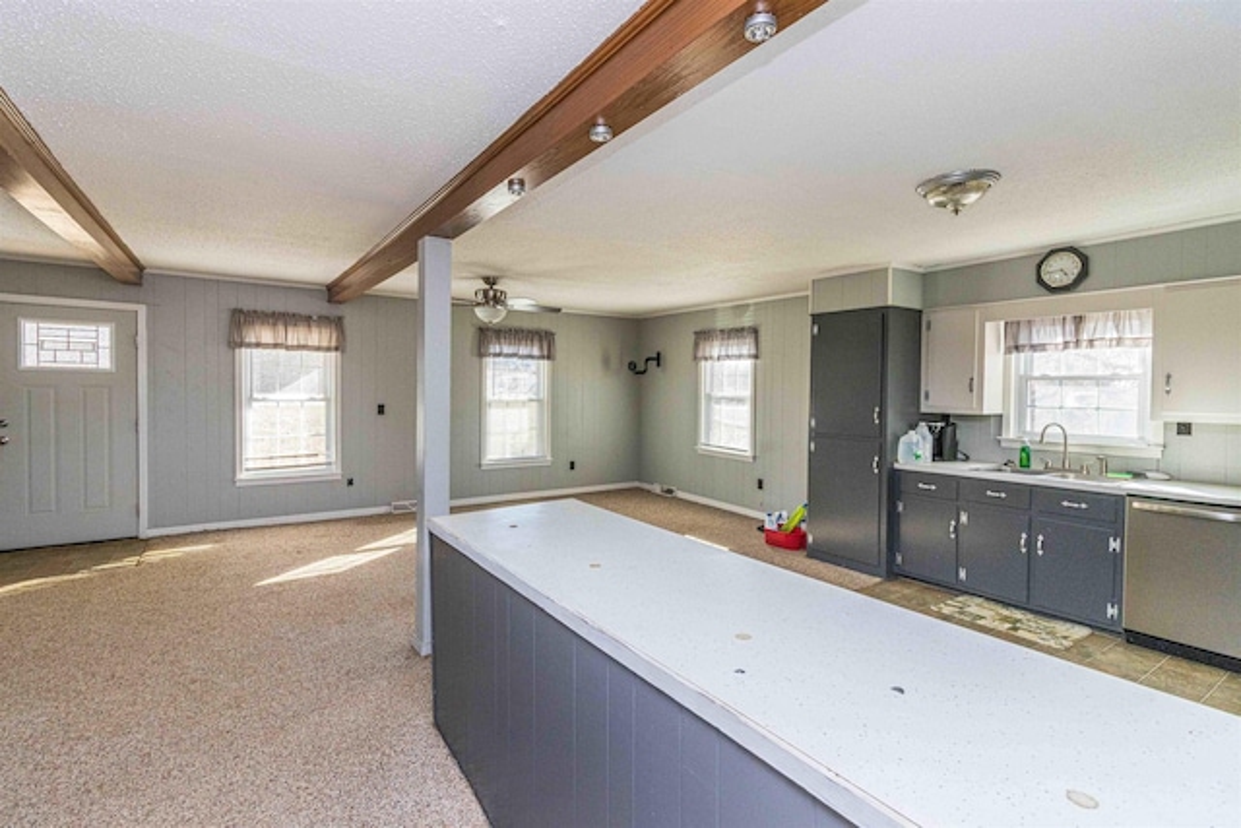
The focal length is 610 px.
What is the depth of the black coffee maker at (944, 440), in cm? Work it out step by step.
Edges: (940, 414), (943, 461)
True size ≈ 35.8 cm
Size in the image = √((943 − 940)² + (461 − 414)²) = 47 px
Depth = focal length × true size / size in the image = 610 × 35.8 / 47 = 464.6 cm
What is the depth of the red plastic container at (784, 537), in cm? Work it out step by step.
Edges: (763, 540), (806, 538)
True size ≈ 37.1 cm
Size in the image = √((806 − 763)² + (540 − 538)²) = 43 px
Depth = focal length × true size / size in the image = 610 × 37.1 / 43 = 526.3 cm
